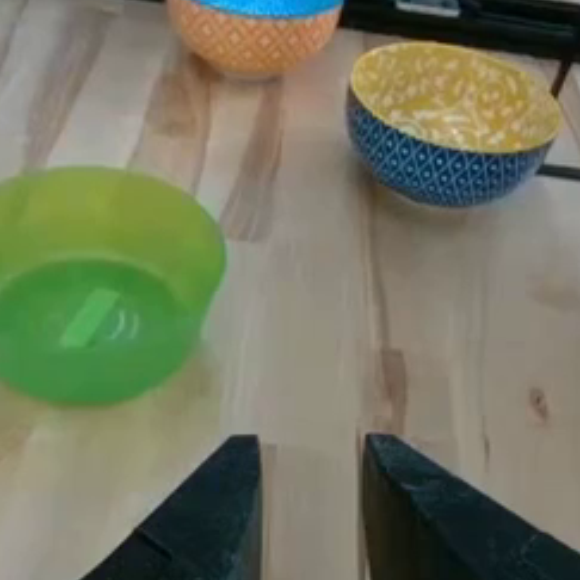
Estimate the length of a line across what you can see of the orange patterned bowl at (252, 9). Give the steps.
True size ~ 10.7 cm
Edges: (170, 9), (340, 9)
Size in the image = 340 - 170 = 170 px
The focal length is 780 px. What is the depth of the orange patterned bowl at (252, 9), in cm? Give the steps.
Depth = focal length * true size / size in the image = 780 * 10.7 / 170 = 49.1 cm
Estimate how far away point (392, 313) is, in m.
0.382
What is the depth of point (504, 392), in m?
0.353
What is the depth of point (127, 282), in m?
0.372
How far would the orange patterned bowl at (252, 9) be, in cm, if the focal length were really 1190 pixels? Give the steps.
Depth = focal length * true size / size in the image = 1190 * 10.7 / 170 = 74.9 cm
